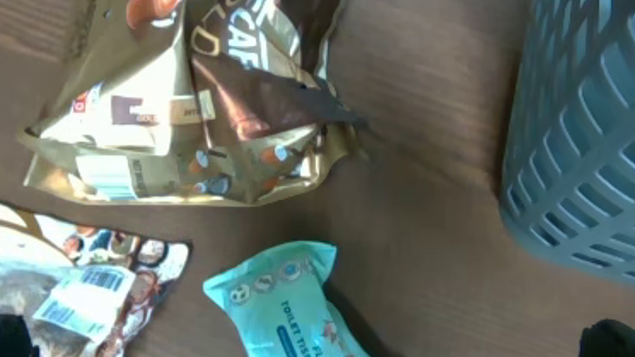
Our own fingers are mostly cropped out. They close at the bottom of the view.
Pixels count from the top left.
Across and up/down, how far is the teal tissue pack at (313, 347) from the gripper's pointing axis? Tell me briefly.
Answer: Go 0.3 centimeters to the right and 14.6 centimeters down.
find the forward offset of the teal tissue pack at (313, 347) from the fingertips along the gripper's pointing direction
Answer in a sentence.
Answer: Moving straight along its axis, the tool tip reaches the level of the teal tissue pack at (313, 347) after 14.3 centimeters.
